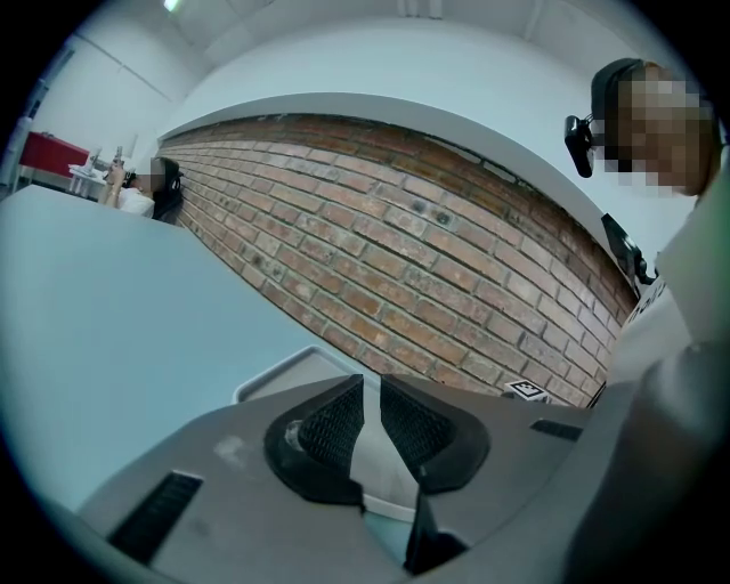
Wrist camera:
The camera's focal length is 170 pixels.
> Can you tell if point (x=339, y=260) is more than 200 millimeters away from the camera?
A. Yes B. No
A
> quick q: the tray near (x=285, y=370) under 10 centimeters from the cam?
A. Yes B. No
B
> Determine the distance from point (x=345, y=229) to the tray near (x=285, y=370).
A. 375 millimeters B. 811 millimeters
A
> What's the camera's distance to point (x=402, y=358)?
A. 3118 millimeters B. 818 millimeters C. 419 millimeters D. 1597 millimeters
C
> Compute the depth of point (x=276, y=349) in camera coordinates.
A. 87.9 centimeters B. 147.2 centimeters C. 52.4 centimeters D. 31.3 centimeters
D
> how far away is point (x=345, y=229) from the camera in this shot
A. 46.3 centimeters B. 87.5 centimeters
A
